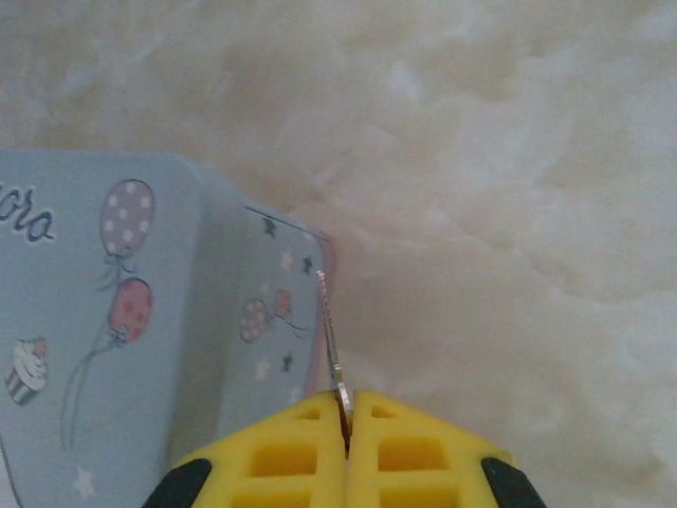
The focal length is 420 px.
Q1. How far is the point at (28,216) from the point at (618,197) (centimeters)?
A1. 16.0 cm

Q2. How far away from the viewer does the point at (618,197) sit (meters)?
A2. 0.121 m

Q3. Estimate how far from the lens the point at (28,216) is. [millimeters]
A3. 101 mm

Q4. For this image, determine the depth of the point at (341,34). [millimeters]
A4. 162 mm

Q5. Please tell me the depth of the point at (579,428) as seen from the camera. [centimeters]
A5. 11.8 cm

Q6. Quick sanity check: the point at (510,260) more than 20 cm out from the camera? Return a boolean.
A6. False

